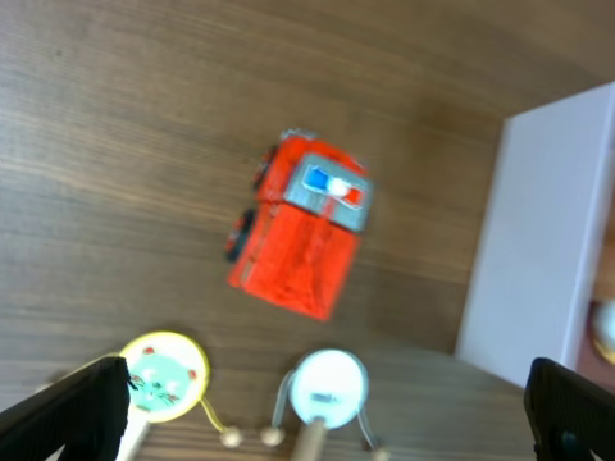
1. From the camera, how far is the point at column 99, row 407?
Somewhere near 0.086 metres.
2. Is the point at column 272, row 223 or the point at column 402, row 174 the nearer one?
I'd say the point at column 272, row 223.
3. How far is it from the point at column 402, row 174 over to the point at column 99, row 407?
Straight line: 0.249 metres.
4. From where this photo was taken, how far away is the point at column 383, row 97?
0.292 metres, roughly.
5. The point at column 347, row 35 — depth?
That's 0.285 metres.
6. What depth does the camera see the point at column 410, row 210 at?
Close to 0.297 metres.
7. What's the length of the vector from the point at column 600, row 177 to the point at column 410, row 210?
Straight line: 0.117 metres.
